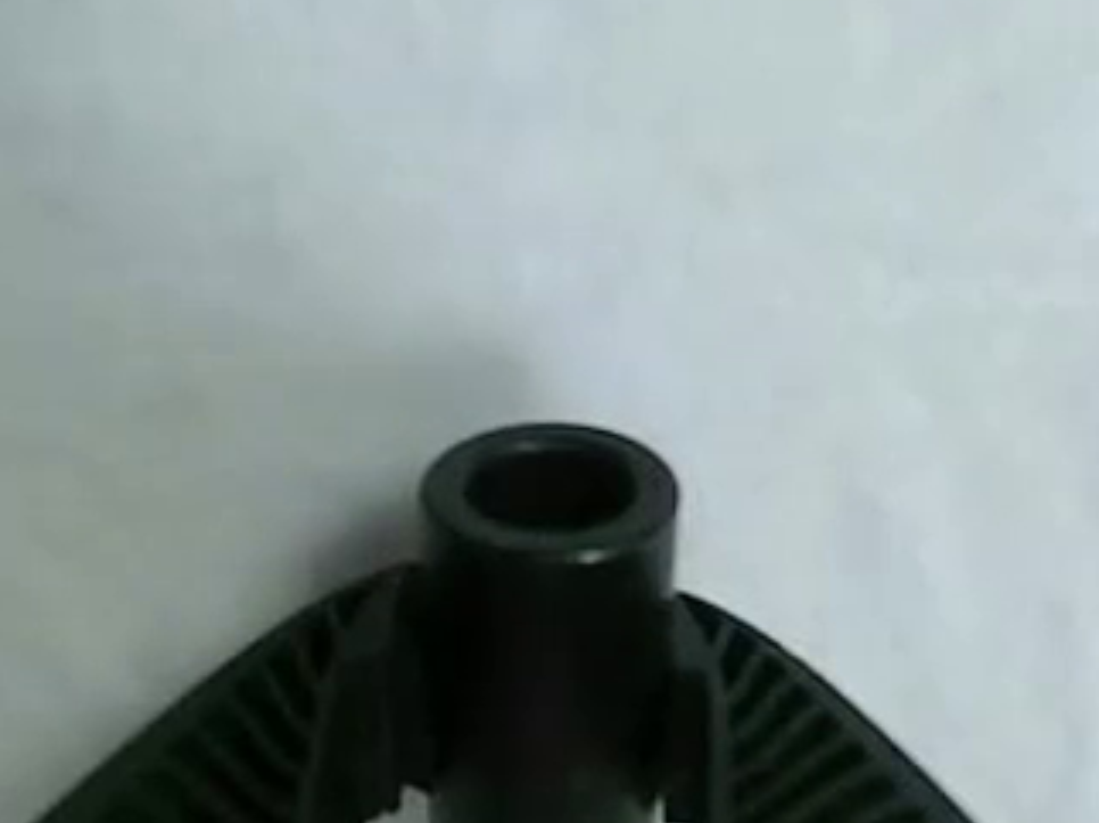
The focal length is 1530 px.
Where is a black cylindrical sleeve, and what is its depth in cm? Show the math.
Pixel: (547, 667)
Edge pixels: (441, 674), (680, 674)
Span in the image = 680 − 441 = 239 px
Real span ≈ 1.8 cm
Distance from the camera = focal length × real span / span in the image = 1530 × 1.8 / 239 = 11.5 cm
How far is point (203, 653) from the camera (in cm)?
12.5
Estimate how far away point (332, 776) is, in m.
0.105
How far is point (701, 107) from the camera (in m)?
0.122
